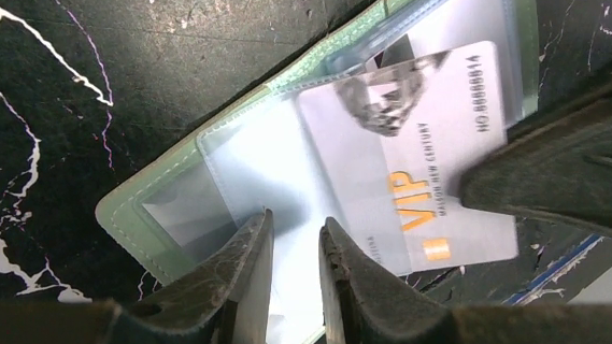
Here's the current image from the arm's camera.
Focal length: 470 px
1. In terms of the image's left and right, which way does the card holder at (x=172, y=194) go to reach the pale credit card?
right
2. Image-space vertical direction needed to move the pale credit card onto the card holder at (x=172, y=194): up or down?
down
3. Does the pale credit card measure more than 40 mm in width?
Yes
